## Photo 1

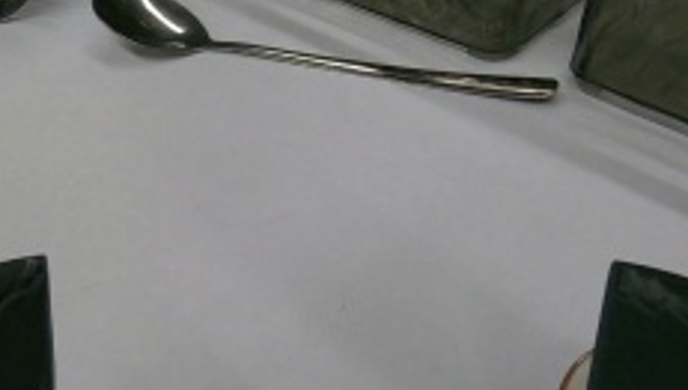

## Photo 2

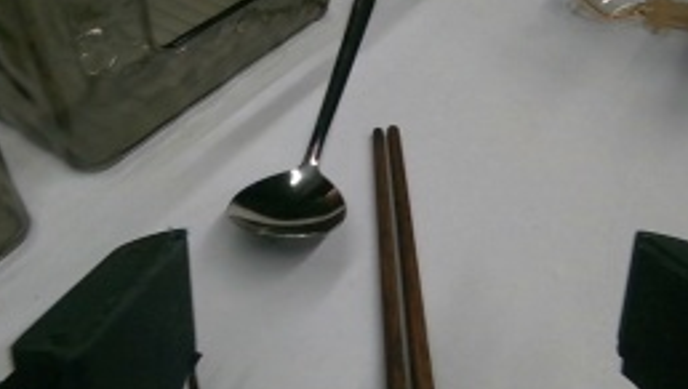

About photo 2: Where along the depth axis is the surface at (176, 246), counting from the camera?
Around 9.2cm.
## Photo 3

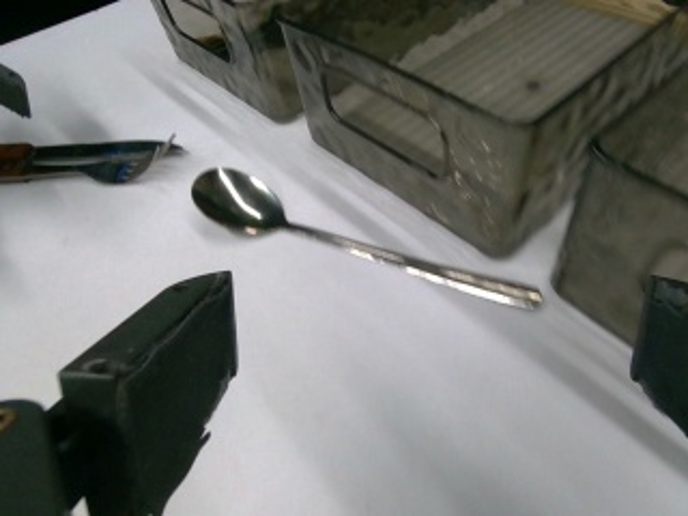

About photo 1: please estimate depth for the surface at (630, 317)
Around 9.1cm.
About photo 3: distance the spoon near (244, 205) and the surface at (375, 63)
Around 10.1cm.
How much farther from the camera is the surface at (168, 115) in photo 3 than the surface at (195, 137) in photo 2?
12.4cm.
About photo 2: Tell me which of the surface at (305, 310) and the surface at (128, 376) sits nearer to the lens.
The surface at (128, 376).
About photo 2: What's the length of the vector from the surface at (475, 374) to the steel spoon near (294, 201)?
Around 7.7cm.
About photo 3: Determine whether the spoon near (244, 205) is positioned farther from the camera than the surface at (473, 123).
Yes.
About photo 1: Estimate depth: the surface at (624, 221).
Around 18.5cm.
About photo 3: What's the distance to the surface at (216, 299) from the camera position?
Around 8.2cm.
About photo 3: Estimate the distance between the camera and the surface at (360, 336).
Around 20.3cm.
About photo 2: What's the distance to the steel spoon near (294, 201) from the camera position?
Around 18.6cm.
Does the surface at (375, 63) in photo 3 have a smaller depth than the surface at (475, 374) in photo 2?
No.
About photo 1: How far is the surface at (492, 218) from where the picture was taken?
Around 18.8cm.
